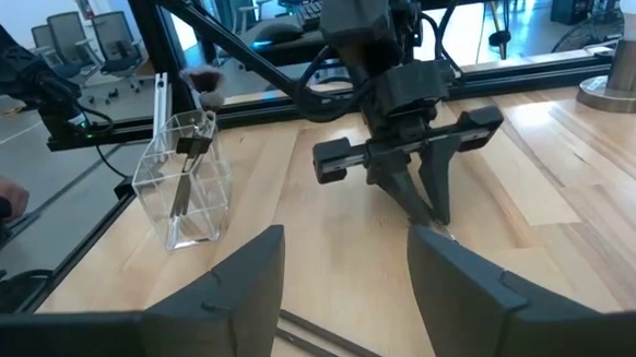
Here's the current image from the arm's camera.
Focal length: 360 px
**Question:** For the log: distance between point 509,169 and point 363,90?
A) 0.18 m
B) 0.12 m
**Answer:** A

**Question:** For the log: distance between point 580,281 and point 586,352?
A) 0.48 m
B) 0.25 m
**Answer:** B

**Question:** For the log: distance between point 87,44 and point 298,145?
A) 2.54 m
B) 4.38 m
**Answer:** B

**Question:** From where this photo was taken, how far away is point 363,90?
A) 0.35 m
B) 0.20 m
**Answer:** A

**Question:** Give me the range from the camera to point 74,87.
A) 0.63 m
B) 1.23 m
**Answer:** A

